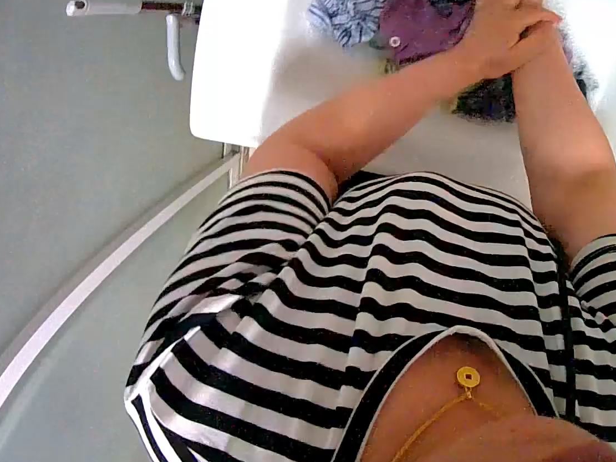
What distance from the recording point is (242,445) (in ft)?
0.450

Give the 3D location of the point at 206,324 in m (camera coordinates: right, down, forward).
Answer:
(-0.054, 0.048, 0.168)

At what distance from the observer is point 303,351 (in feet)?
0.555

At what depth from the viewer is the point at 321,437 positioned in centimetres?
13.7

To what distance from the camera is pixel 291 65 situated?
0.466m

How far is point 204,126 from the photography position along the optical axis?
477 mm

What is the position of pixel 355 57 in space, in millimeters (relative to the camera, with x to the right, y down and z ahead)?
(62, -261, 465)

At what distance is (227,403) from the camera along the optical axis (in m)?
0.146

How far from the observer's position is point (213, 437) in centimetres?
14.0

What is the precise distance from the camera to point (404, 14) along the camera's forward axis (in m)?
0.399

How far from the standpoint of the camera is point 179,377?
0.495 ft

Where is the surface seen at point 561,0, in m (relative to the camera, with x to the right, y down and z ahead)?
(0.380, -0.369, 0.335)
